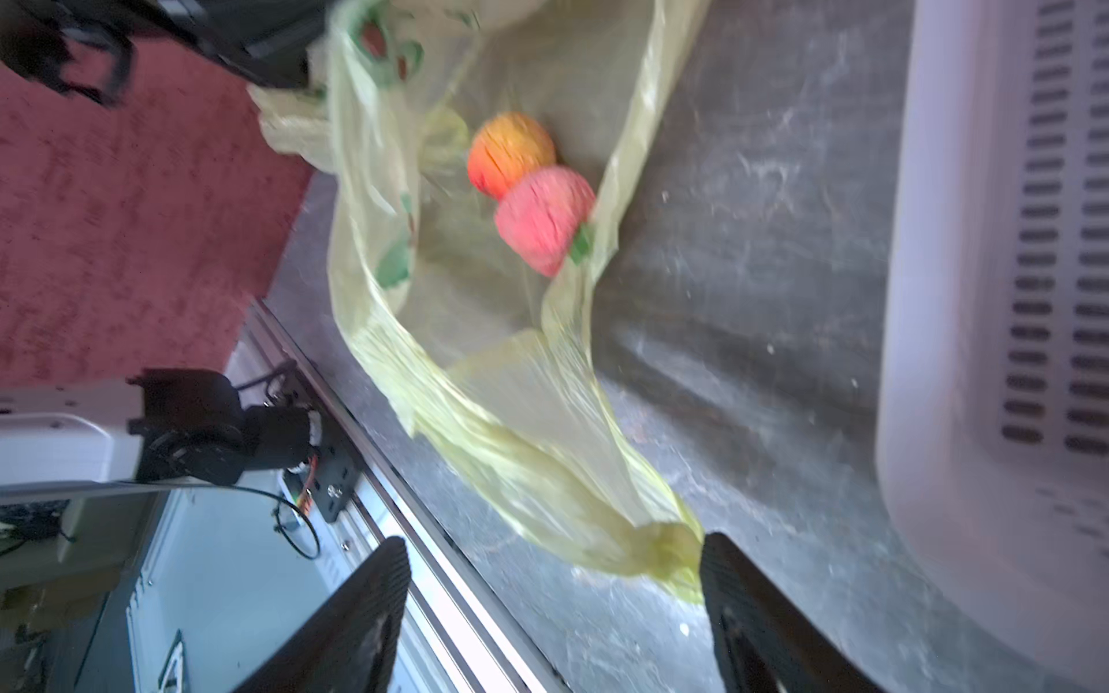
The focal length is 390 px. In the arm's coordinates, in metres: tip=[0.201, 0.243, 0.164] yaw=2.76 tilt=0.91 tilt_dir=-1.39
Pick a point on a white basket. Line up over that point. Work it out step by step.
White basket: pixel (995, 367)
Going straight down, the gripper lands at: (703, 503)
Error right in the image ≈ 0.124 m
Error up in the image ≈ 0.057 m
Image right, in the arm's axes = (cos(yaw), sin(yaw)) = (cos(2.76), sin(2.76)) = (-0.928, 0.372)
Image up, in the arm's axes = (-sin(yaw), cos(yaw)) = (-0.372, -0.928)
Move = error right × image right + error up × image up = 0.124 × (-0.928, 0.372) + 0.057 × (-0.372, -0.928) = (-0.136, -0.007) m
Goal = tip + move = (0.201, 0.243) + (-0.136, -0.007) = (0.065, 0.236) m
Length of the move = √((-0.136)² + (-0.007)²) = 0.136 m
Lined up before the move (within 0.02 m)? 0.136 ≥ 0.02, so no
